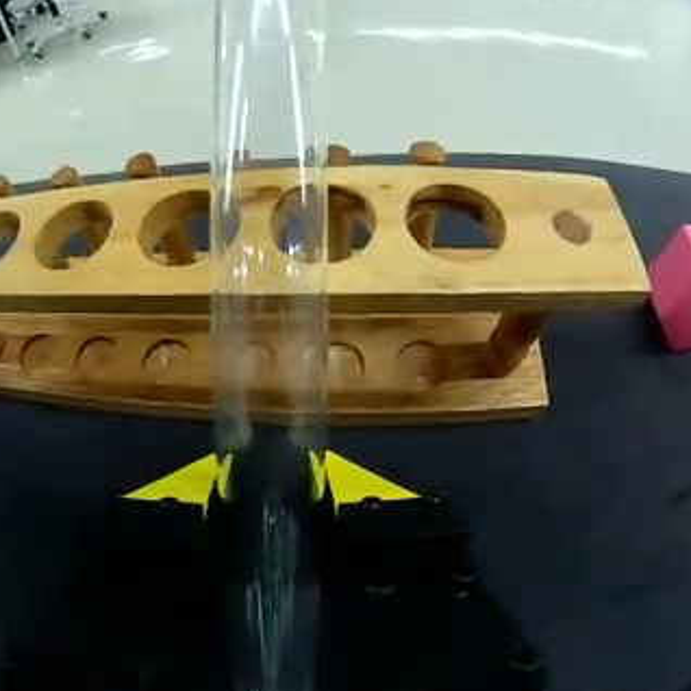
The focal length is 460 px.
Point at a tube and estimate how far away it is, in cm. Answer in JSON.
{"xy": [266, 261], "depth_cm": 8.0}
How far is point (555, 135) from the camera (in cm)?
144.9
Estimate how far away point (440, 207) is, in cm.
10.2
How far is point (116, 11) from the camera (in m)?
2.523
